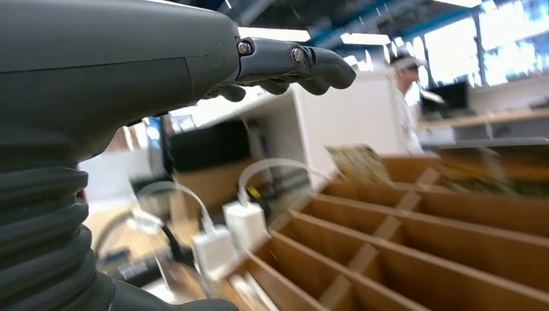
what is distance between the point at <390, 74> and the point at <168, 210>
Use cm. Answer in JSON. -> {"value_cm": 55.5}
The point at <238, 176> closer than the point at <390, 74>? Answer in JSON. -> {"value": false}
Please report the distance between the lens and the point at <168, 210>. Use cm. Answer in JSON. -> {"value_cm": 66.3}
